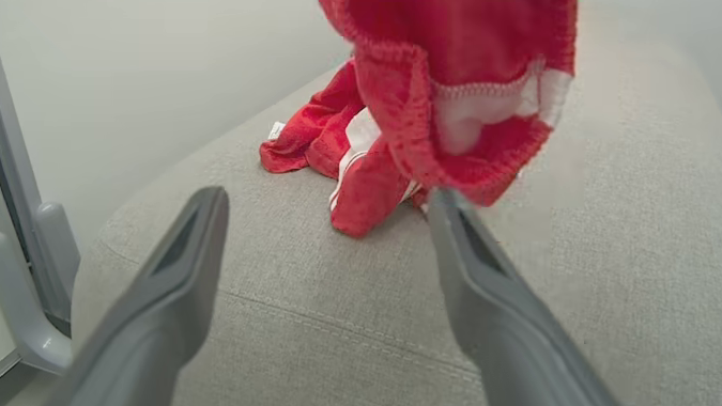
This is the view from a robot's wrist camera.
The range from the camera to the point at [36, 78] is 25 in.
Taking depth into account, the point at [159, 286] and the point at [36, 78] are 27 in apart.
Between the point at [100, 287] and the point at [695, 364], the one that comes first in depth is the point at [695, 364].
